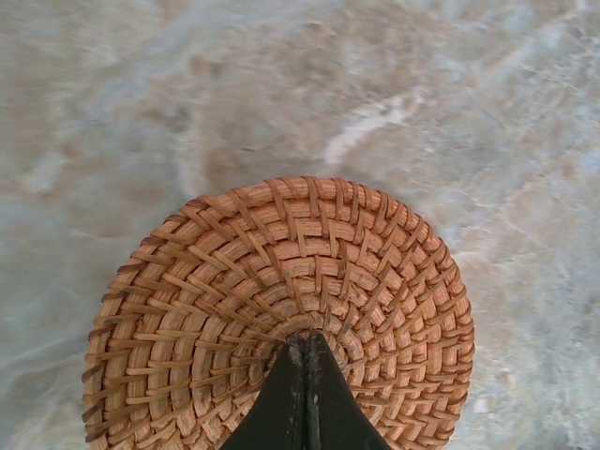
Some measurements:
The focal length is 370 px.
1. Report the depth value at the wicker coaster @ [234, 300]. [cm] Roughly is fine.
Depth: 9 cm.
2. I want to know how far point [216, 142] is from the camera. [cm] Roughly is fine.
Estimated at 9 cm.
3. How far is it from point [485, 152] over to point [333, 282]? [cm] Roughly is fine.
approx 6 cm
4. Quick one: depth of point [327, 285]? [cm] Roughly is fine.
Roughly 9 cm from the viewpoint.
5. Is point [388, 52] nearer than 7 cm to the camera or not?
No
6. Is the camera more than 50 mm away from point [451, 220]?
Yes
